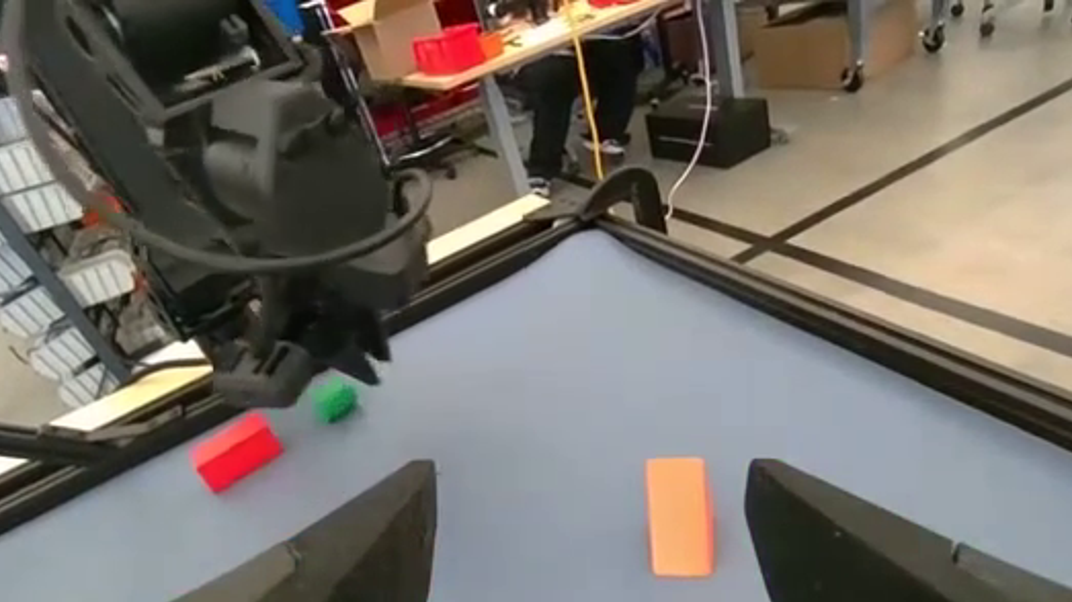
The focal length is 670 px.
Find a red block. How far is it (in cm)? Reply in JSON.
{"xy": [238, 451], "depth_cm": 49.3}
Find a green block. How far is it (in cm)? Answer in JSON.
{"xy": [333, 402], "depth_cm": 52.7}
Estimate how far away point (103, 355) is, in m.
2.33
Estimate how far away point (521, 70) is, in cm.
259.1
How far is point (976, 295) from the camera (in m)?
1.68
